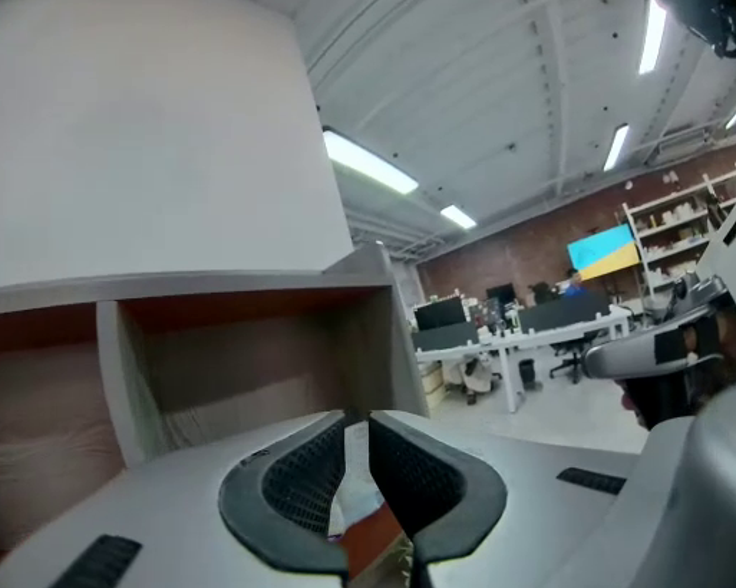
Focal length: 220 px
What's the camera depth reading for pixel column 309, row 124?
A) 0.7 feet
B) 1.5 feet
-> B
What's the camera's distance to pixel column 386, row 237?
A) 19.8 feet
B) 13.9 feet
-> B
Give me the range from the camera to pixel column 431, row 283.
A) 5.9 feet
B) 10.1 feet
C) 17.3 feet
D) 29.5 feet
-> C
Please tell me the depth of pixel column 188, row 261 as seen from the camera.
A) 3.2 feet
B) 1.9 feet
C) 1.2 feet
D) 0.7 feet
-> D
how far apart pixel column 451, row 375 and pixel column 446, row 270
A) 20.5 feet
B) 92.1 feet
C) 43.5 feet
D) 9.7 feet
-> D
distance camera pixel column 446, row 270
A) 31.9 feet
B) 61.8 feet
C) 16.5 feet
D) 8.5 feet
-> C
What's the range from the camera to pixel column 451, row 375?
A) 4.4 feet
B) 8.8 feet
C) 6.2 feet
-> B
